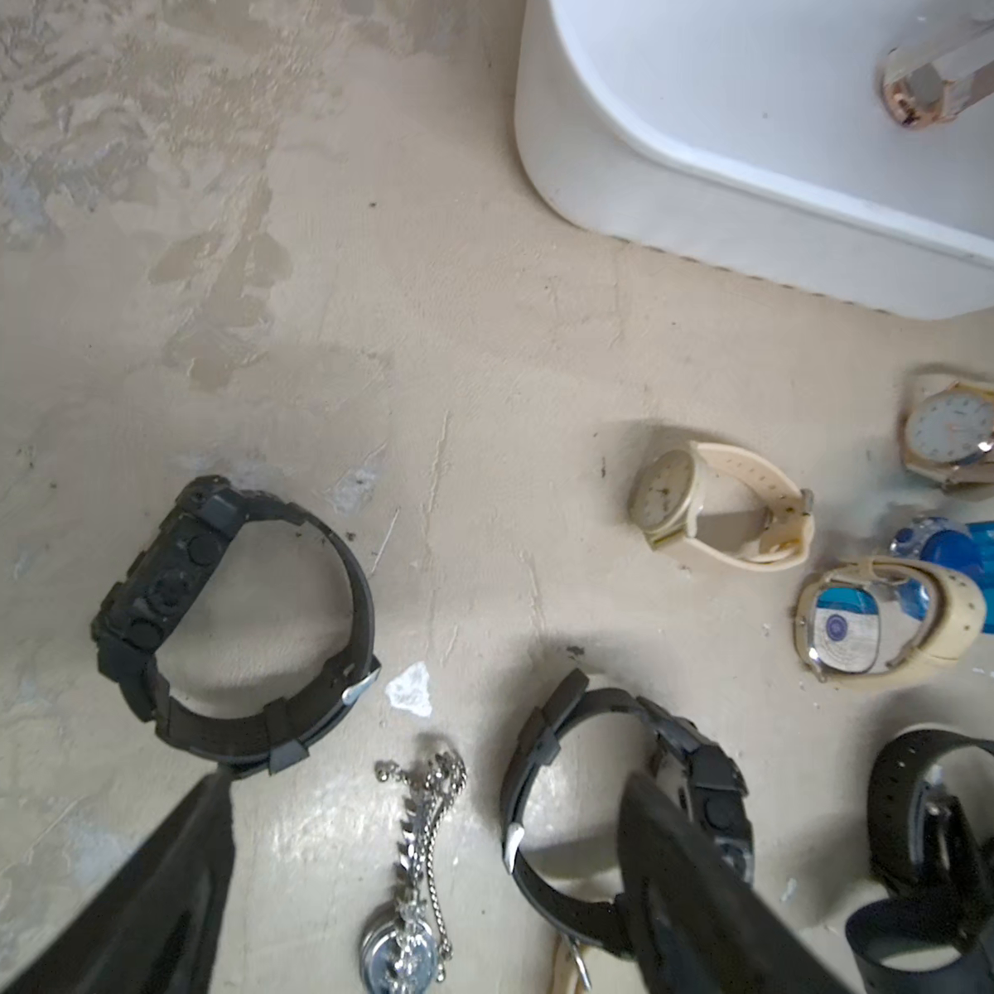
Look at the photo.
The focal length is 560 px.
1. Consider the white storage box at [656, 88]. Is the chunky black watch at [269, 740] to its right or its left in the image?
left
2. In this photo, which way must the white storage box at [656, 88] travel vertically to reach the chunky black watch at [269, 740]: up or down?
down
